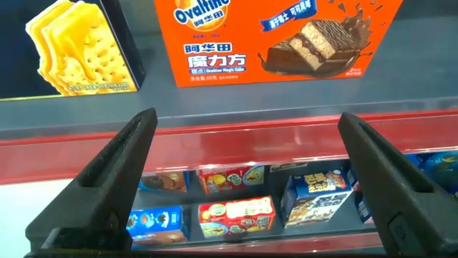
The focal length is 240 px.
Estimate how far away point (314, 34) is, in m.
0.223
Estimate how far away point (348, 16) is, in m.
0.210
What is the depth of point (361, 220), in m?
0.523
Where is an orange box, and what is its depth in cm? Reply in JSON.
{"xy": [278, 39], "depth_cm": 22.4}
